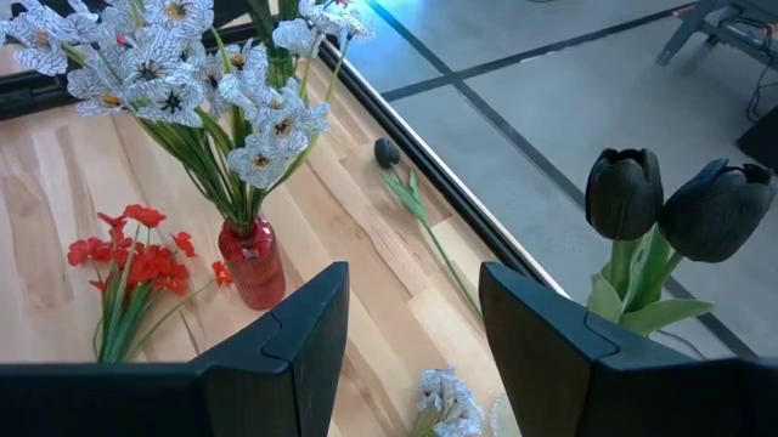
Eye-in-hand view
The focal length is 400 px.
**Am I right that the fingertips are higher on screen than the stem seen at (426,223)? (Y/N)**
N.

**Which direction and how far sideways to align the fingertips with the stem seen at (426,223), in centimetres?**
Right by 4.1 cm.

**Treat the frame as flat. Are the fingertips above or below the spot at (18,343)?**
Above.

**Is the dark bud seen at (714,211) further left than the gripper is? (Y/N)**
N.

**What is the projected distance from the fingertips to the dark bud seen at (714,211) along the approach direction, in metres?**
0.066 m.

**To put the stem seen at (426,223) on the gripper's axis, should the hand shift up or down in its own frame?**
Down.

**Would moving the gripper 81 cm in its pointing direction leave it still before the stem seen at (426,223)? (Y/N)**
N.

